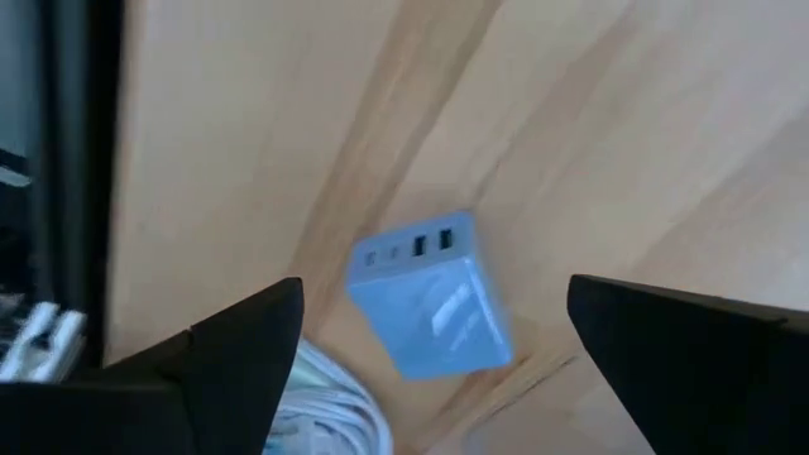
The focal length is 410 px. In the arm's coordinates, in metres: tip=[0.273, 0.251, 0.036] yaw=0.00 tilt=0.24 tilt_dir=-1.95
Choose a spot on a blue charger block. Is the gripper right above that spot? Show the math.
Blue charger block: pixel (420, 286)
Going straight down, the gripper lands at: (444, 205)
Error right in the image: about -0.007 m
Error up in the image: about -0.016 m
Image right, in the arm's axes = (cos(yaw), sin(yaw)) = (cos(0.00), sin(0.00)) = (1.000, 0.000)
Image up, in the arm's axes = (-sin(yaw), cos(yaw)) = (0.000, 1.000)
Move = error right * image right + error up * image up = -0.007 * (1.000, 0.000) + (-0.016) * (0.000, 1.000) = (-0.007, -0.016) m
Target = tip + move = (0.273, 0.251) + (-0.007, -0.016) = (0.266, 0.235) m
Distance to move = sqrt((-0.007)^2 + (-0.016)^2) = 0.017 m
Lined up (within 0.02 m)? 0.017 < 0.02, so yes
